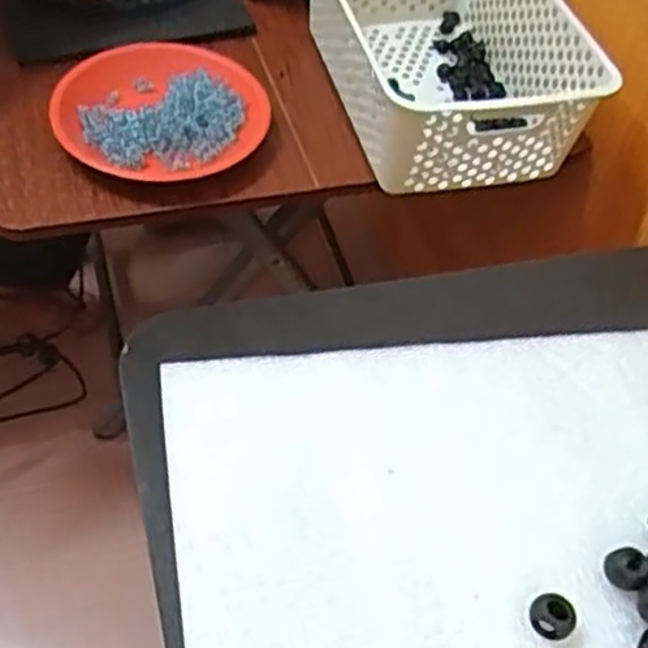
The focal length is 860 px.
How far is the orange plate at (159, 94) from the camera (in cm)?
80.7
